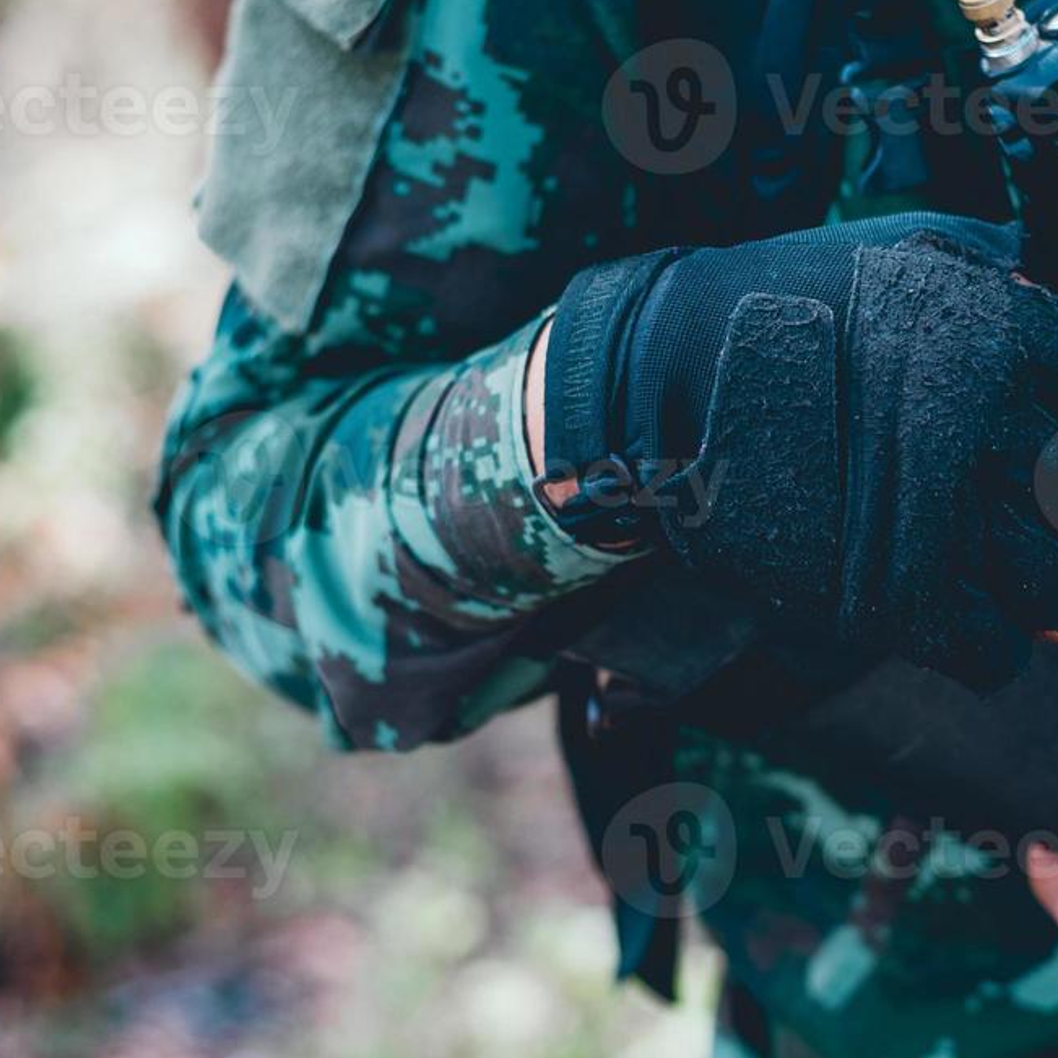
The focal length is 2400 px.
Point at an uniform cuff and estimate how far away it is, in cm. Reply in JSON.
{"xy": [483, 488], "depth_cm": 61.3}
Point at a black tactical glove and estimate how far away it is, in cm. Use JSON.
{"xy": [852, 431], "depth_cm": 57.8}
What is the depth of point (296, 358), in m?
0.68
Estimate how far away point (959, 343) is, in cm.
56.3
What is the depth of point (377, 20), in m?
0.64
